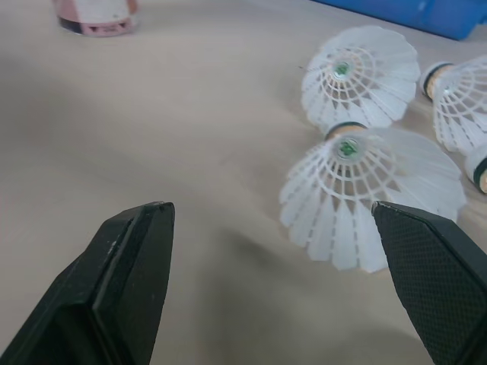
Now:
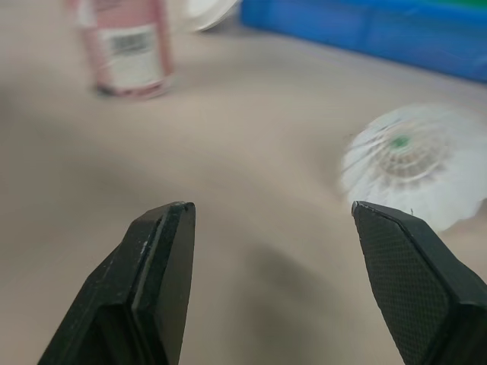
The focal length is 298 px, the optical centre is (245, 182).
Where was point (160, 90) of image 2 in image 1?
[127, 28]
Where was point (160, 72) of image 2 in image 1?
[125, 9]
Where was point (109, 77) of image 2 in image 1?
[74, 11]
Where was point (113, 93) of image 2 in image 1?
[79, 29]
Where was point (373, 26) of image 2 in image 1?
out of view
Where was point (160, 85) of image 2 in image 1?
[126, 23]
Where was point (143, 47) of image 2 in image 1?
out of view
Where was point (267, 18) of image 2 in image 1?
out of view
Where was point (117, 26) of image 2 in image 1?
out of view
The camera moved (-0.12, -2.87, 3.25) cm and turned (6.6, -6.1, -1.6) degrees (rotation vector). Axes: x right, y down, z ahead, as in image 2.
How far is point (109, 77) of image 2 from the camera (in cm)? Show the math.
Match in image 1: (74, 11)
Lens distortion: small
Without the rotation = (74, 11) rotated by (-6.6, 6.1, 1.6) degrees = (126, 57)
Parallax in y = 57 − 77 = -20 px
Pixels from centre = 57 − 182 = -125 px
Depth = (focal length × move down − pixels from centre × move ahead) ÷ parallax = (298 × (-2.87) − (-125) × 3.25) ÷ (-20) = (-855.26 − (-406.25)) ÷ (-20) = -449.01 ÷ (-20) = 22.5 cm
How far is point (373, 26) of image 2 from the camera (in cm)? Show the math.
Match in image 1: out of view, so can't triangulate
Estimated depth ≈ 30.5 cm
